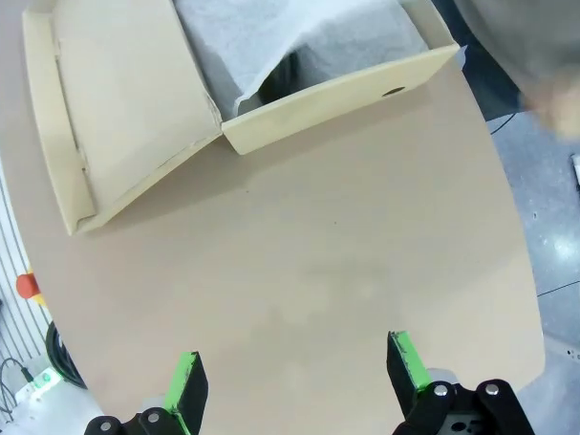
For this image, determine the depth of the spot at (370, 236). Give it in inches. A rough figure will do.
Looks like 14 in.

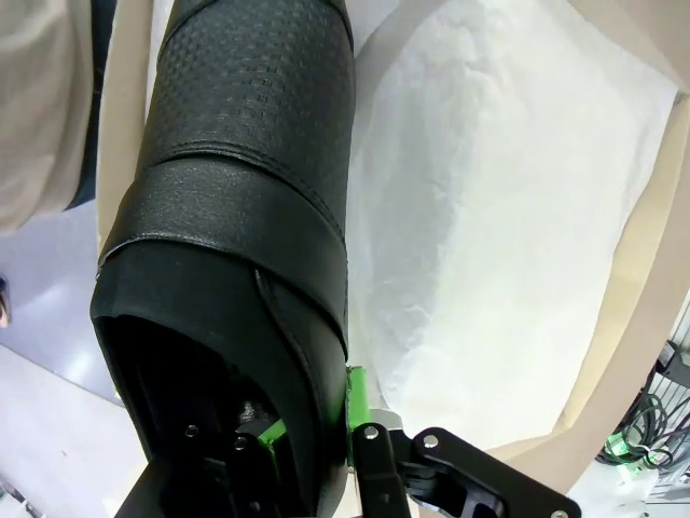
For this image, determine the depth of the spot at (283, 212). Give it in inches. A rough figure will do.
Looks like 4 in.

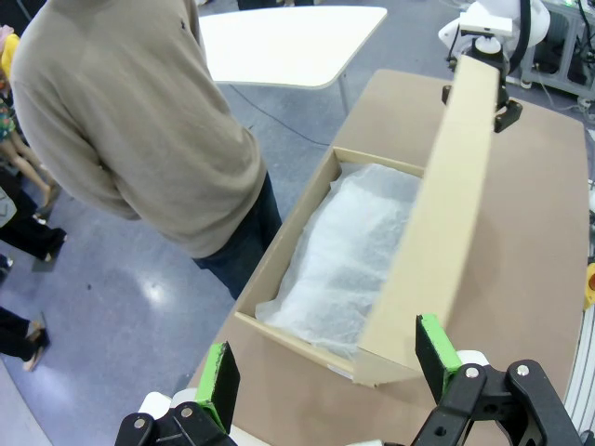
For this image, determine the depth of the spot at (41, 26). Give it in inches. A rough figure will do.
Looks like 12 in.

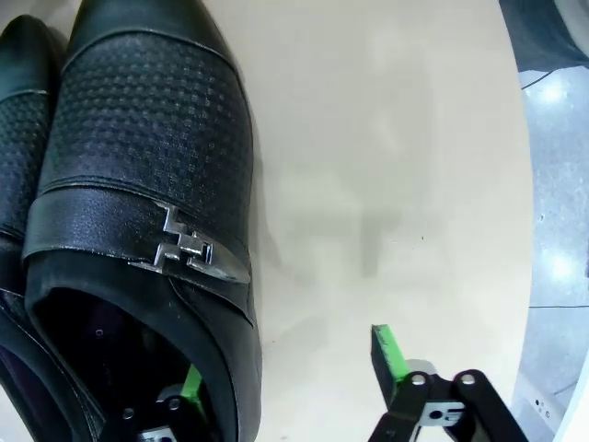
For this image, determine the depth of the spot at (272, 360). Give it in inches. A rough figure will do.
Looks like 8 in.

